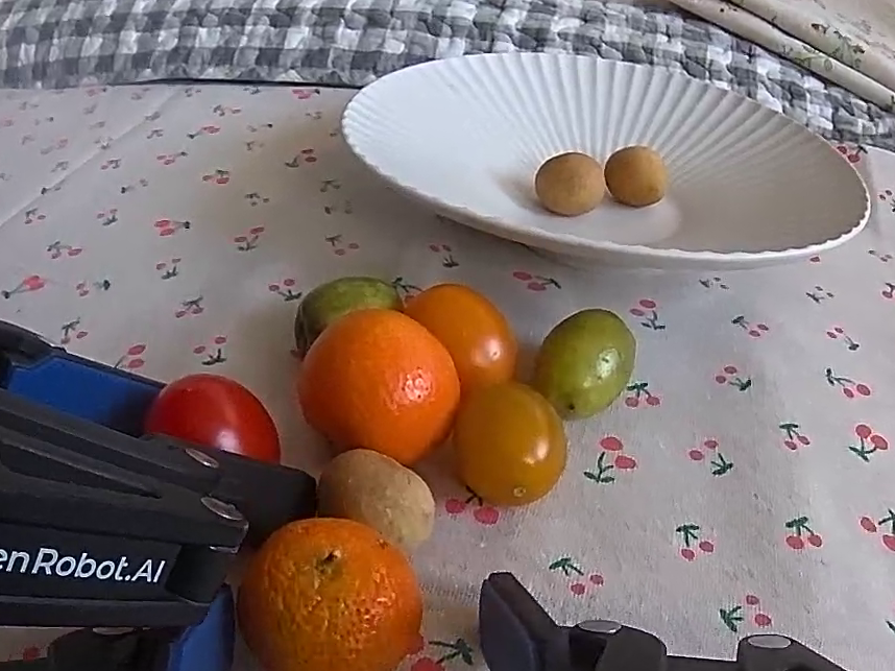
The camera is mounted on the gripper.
* **estimated width of the yellow-orange tomato seen at (507, 431):** 1.1 in
* **the red tomato seen at (217, 412) depth from viewpoint:** 6.9 in
